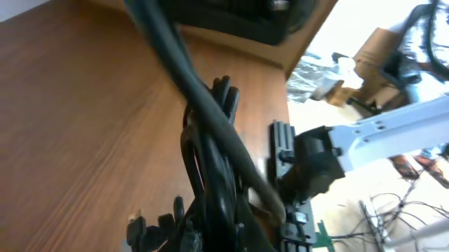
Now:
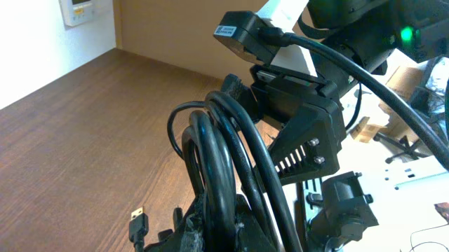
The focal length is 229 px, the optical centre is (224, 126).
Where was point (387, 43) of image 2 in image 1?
moved
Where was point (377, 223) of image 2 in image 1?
[343, 175]
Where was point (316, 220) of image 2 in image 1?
[287, 175]
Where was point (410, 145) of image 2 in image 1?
[378, 108]
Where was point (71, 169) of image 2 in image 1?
[19, 130]
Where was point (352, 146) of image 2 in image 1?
[326, 108]
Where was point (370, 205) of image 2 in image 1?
[339, 158]
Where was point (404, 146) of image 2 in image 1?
[373, 109]
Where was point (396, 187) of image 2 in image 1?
[366, 140]
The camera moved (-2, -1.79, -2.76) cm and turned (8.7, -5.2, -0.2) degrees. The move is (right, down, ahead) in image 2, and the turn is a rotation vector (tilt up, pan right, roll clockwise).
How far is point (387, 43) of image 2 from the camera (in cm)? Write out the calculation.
Same point in image 1: it moved, so can't triangulate
Depth ≈ 21.3 cm
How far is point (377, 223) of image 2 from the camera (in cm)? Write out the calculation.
Same point in image 1: (343, 175)
Lens distortion: small
Corrected for the turn = (343, 175) rotated by (-8.7, 5.2, 0.2) degrees = (377, 217)
Disparity in y = 217 - 223 = -6 px, too small to triangulate
Depth ≈ 35.4 cm
